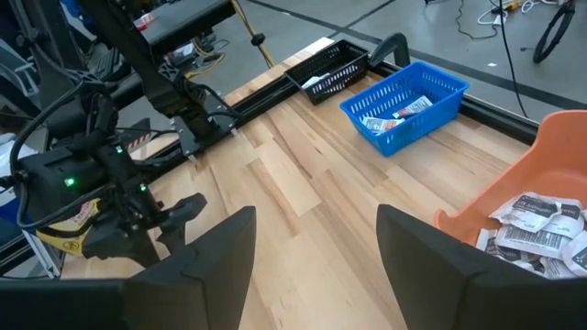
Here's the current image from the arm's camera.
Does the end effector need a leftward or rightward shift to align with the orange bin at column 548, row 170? right
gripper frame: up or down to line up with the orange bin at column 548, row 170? down
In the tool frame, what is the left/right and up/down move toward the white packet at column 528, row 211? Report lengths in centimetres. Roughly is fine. 23 right, 9 down
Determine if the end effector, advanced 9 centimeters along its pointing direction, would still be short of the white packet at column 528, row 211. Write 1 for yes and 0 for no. 1
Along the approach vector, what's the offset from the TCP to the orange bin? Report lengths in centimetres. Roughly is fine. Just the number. 21
